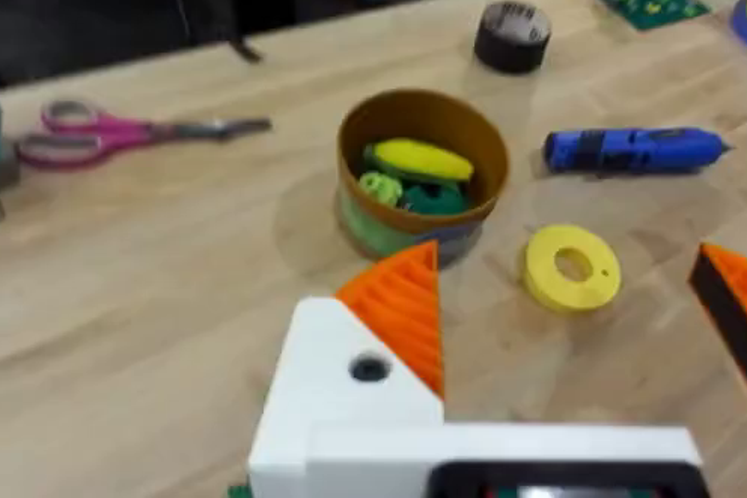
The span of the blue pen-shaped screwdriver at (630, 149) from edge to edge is 44 millimetres.
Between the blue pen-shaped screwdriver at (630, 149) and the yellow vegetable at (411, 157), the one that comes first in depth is the yellow vegetable.
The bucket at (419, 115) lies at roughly 490 millimetres from the camera.
